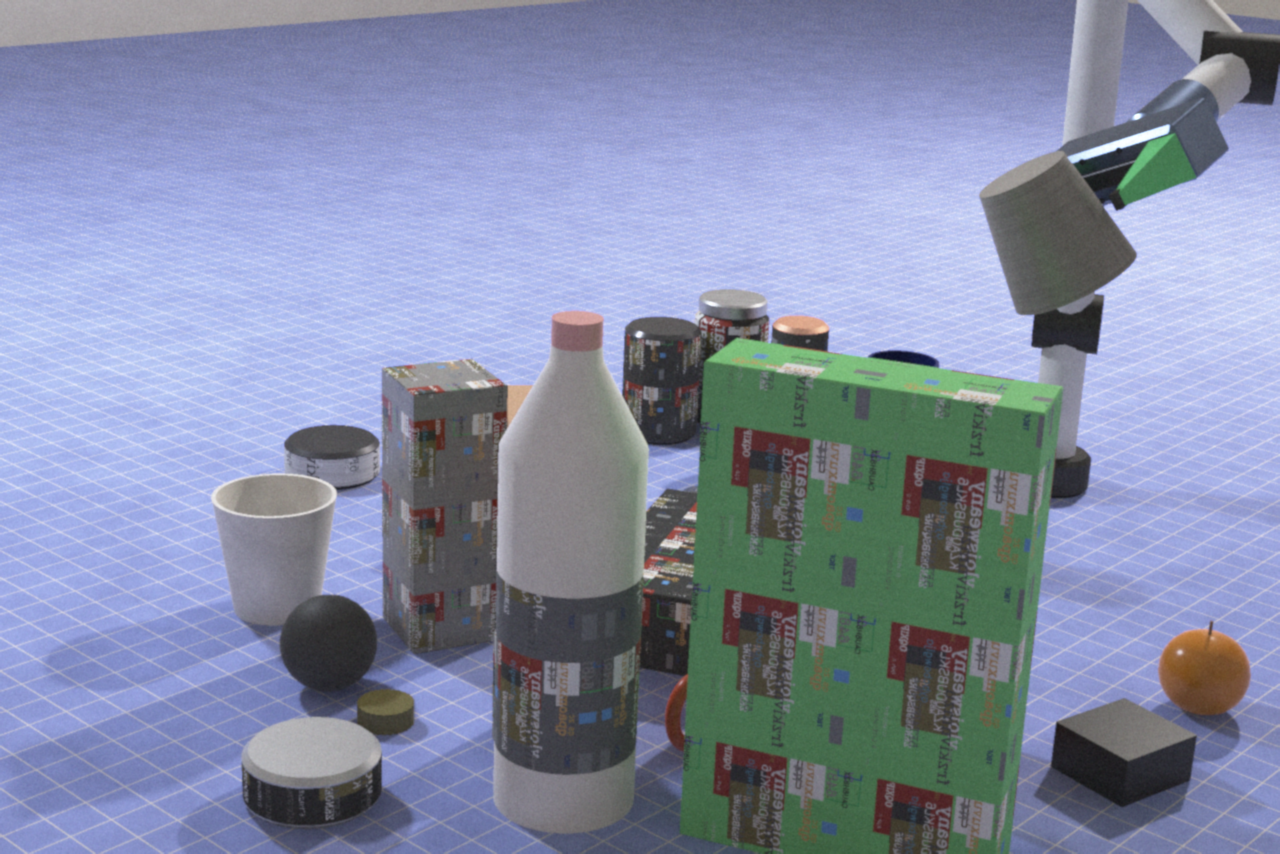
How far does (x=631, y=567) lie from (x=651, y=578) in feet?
0.84

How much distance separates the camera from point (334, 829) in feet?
3.74

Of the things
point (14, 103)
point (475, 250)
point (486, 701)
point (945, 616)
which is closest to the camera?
point (945, 616)

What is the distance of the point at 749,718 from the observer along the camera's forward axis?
1107 millimetres

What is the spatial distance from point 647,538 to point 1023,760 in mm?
337

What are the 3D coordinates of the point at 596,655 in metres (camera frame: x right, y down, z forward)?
(-0.026, 0.134, 1.111)

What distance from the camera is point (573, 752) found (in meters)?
1.13

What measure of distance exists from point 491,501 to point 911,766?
40.8cm

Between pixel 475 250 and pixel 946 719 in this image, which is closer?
pixel 946 719

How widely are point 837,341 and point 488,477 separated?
91.3 centimetres

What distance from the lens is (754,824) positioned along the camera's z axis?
112.6 centimetres

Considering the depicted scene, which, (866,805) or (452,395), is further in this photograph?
(452,395)

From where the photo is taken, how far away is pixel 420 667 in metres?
1.35

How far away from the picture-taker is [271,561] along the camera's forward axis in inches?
54.34

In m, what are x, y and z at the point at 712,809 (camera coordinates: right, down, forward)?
(0.043, 0.229, 1.135)

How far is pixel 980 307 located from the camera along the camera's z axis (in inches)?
92.83

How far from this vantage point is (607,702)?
112.5cm
